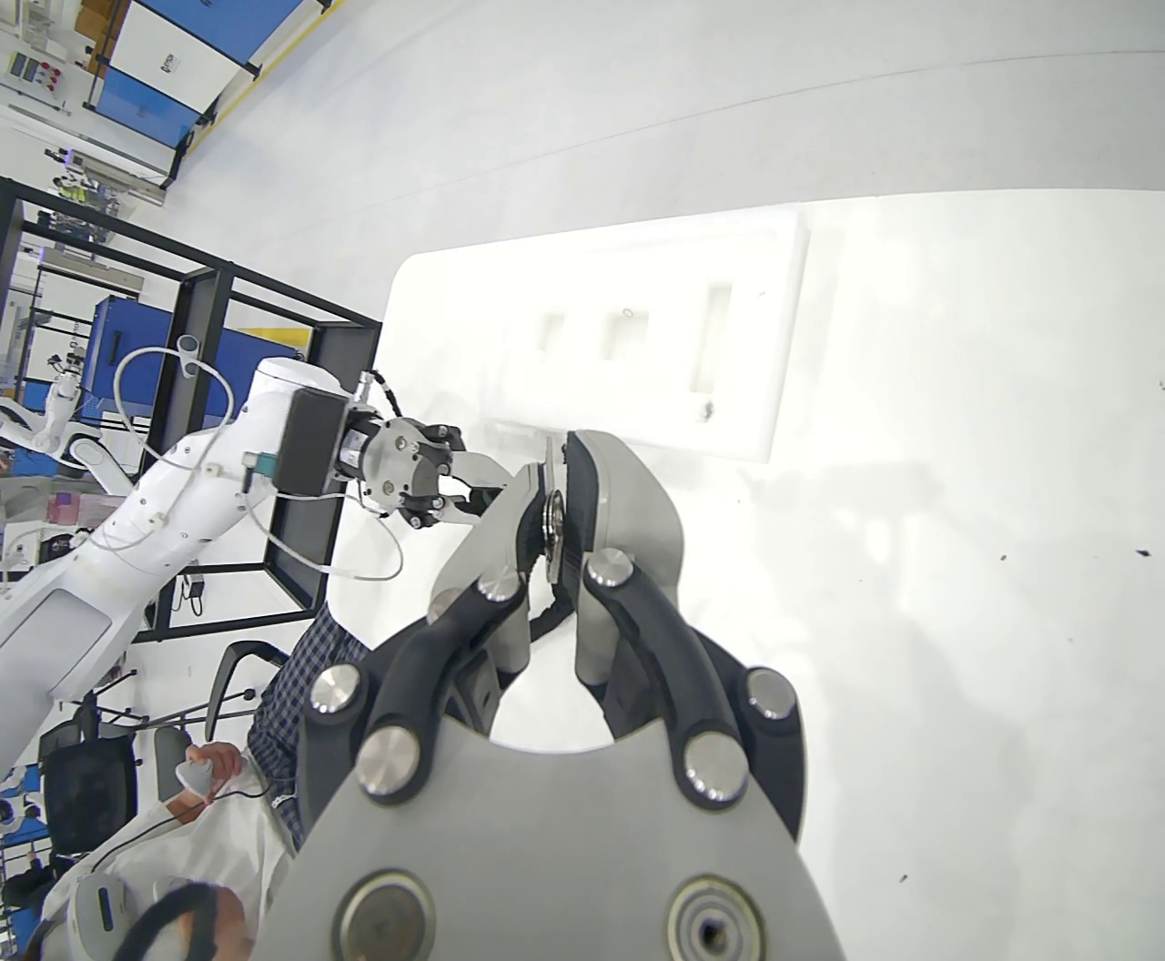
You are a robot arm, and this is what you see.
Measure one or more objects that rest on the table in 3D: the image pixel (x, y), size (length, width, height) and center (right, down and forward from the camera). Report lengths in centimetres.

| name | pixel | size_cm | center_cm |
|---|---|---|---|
| white foam tray | [673, 333] | [55.3, 21.2, 3.5] | [-5.8, -17.1, 48.6] |

